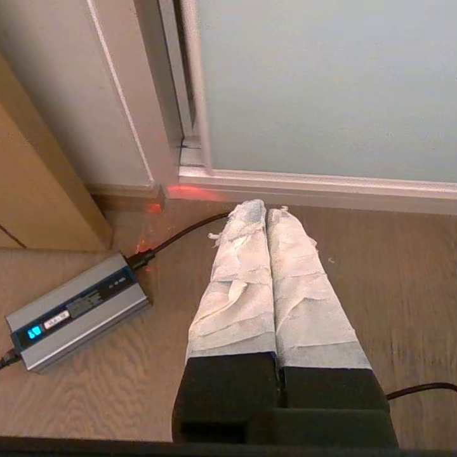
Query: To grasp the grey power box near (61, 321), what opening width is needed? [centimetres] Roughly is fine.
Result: roughly 10 cm
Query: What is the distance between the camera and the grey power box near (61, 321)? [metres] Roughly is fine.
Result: roughly 0.66 m
